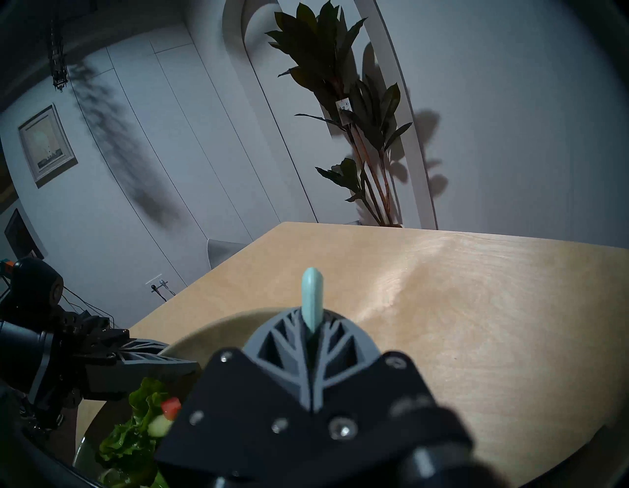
Q1. Verify: the surface at (346, 358) has smaller depth from the camera than the surface at (411, 157). Write 1 for yes and 0 for no.
A1. 1

Q2. So how far is the surface at (117, 290) from the surface at (265, 315)?
A2. Somewhere around 231.9 cm.

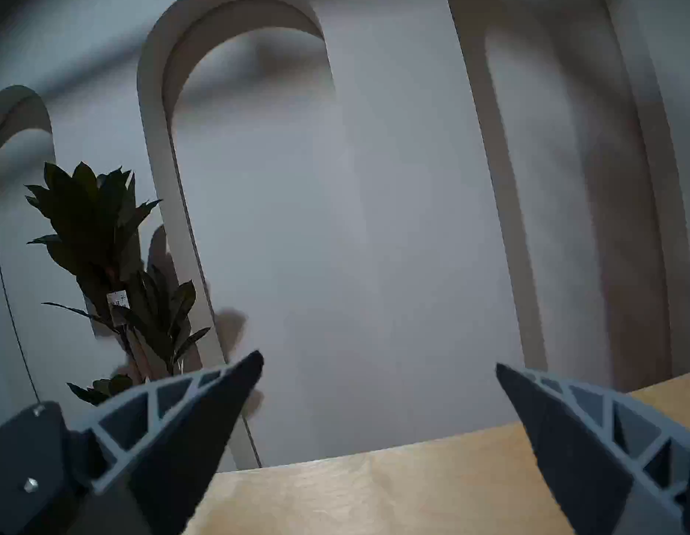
Q3. So how far is the surface at (312, 62) from the surface at (359, 357)?
A3. Somewhere around 130.7 cm.

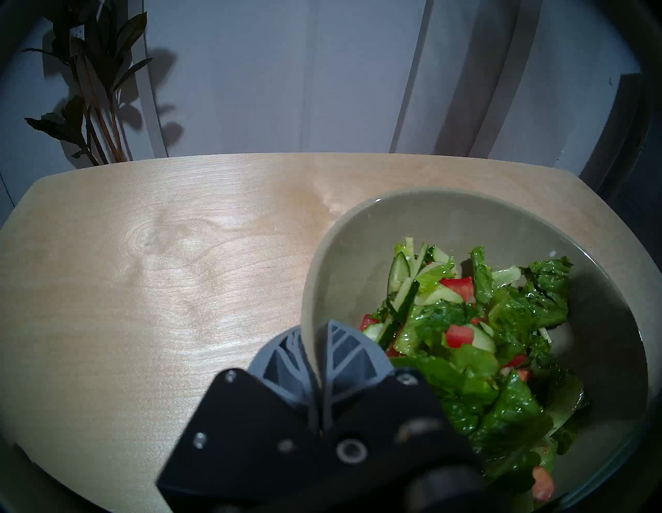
Q4. So how far is the surface at (132, 154) from the surface at (402, 68)?
A4. Somewhere around 142.2 cm.

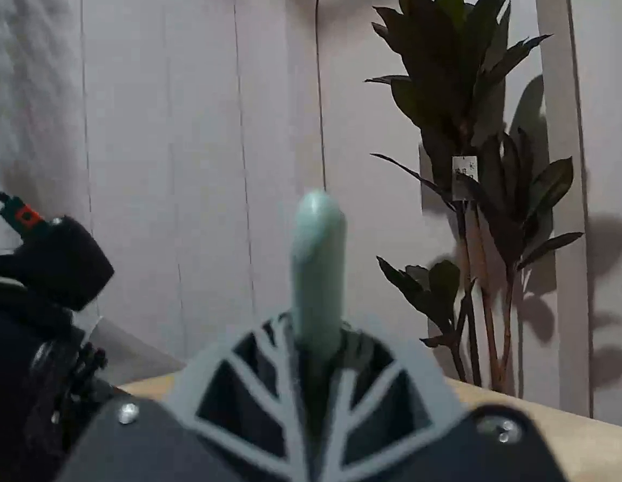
Q5. So how far is the surface at (569, 307) from the surface at (49, 438)?
A5. Somewhere around 154.4 cm.

